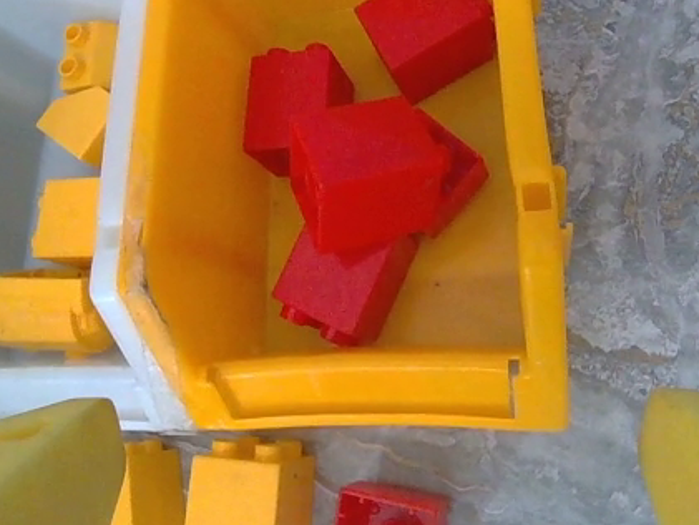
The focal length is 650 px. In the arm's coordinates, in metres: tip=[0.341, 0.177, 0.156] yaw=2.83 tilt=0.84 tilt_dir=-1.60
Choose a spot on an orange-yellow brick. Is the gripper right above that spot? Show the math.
Orange-yellow brick: pixel (248, 524)
Where the gripper would land: (491, 421)
Gap right in the picture: about -0.078 m
Gap up in the picture: about -0.028 m
Picture right, in the arm's axes = (cos(yaw), sin(yaw)) = (cos(2.83), sin(2.83)) = (-0.952, 0.307)
Picture up, in the arm's axes = (-sin(yaw), cos(yaw)) = (-0.307, -0.952)
Move = gap right * picture right + gap up * picture up = -0.078 * (-0.952, 0.307) + (-0.028) * (-0.307, -0.952) = (0.083, 0.003) m
Goal = tip + move = (0.341, 0.177) + (0.083, 0.003) = (0.424, 0.180) m
Distance to move = sqrt(0.083^2 + 0.003^2) = 0.083 m
Lined up (within 0.02 m)? 0.083 >= 0.02, so no
